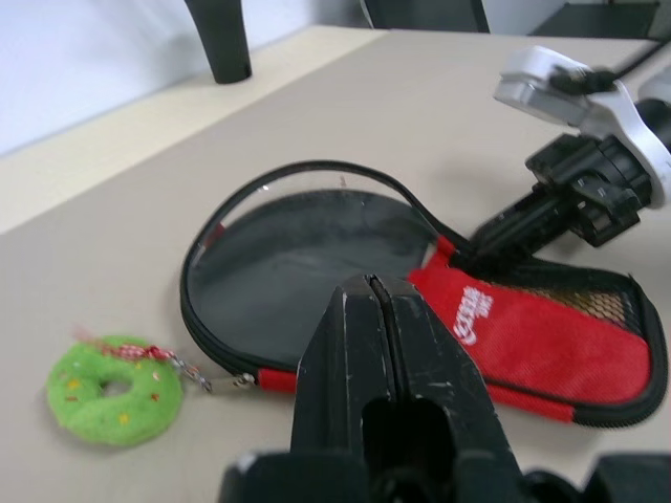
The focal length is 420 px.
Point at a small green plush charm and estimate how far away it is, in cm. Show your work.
Position in the image: (129, 418)
Opposite edges: (47, 390), (181, 390)
Apparent size = 181 - 47 = 134 px
Physical size ~ 6.7 cm
Depth = focal length * physical size / apparent size = 420 * 6.7 / 134 = 21.0 cm
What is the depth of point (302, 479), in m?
0.050
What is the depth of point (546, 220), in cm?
24.3
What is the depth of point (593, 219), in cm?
23.3
